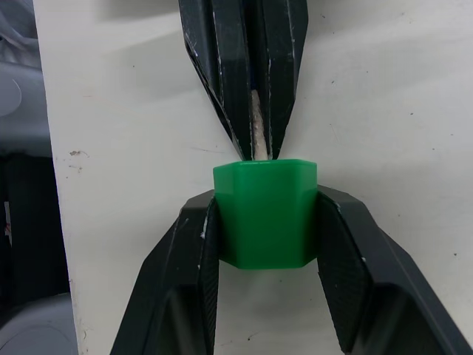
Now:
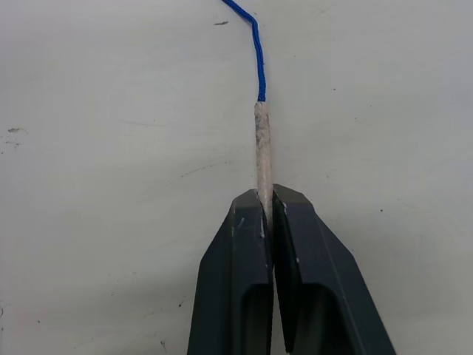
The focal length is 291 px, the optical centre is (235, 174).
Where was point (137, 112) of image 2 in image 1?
[197, 135]
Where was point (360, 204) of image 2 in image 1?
[431, 245]
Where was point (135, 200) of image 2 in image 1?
hidden
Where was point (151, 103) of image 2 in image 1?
[211, 126]
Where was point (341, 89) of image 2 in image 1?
[417, 113]
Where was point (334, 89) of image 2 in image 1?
[410, 112]
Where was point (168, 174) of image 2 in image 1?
hidden
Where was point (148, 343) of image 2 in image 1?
out of view
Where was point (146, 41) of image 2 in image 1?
hidden
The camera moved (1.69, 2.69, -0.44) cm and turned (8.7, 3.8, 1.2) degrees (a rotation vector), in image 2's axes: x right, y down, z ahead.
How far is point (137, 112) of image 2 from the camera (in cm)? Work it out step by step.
Match in image 1: (197, 135)
Lens distortion: small
Without the rotation = (197, 135) rotated by (-8.7, -3.8, -1.2) degrees = (177, 180)
Disparity in y = 180 - 112 = 68 px
Pixels from centre = 180 - 174 = 6 px
Depth = (focal length × move down - pixels from centre × move ahead) / disparity = (291 × 2.69 - 6 × (-0.44)) / 68 = (782.79 - (-2.64)) / 68 = 785.43 / 68 = 11.6 cm
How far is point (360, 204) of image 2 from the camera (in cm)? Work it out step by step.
Match in image 1: (431, 245)
Lens distortion: small
Without the rotation = (431, 245) rotated by (-8.7, -3.8, -1.2) degrees = (414, 286)
Disparity in y = 286 - 204 = 82 px
Pixels from centre = 286 - 174 = 112 px
Depth = (focal length × move down - pixels from centre × move ahead) / disparity = (291 × 2.69 - 112 × (-0.44)) / 82 = (782.79 - (-49.28)) / 82 = 832.07 / 82 = 10.1 cm
